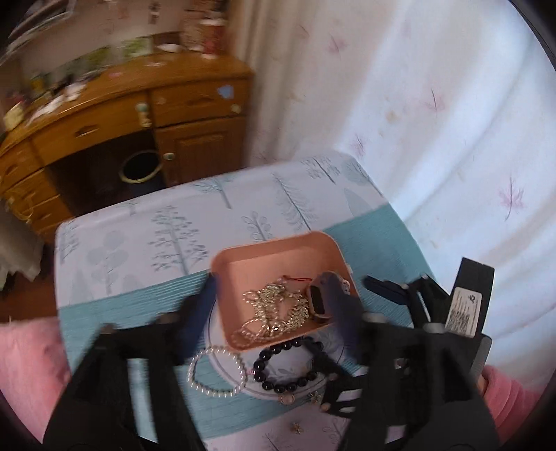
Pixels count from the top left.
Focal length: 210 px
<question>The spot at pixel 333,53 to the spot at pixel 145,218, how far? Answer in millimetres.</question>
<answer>511 millimeters</answer>
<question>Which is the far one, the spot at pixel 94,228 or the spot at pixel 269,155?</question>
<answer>The spot at pixel 269,155</answer>
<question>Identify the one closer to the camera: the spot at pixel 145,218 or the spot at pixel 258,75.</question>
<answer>The spot at pixel 145,218</answer>
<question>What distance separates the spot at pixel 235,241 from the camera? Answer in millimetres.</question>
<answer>322 millimeters</answer>
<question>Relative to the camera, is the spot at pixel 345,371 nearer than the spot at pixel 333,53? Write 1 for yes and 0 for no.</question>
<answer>1</answer>
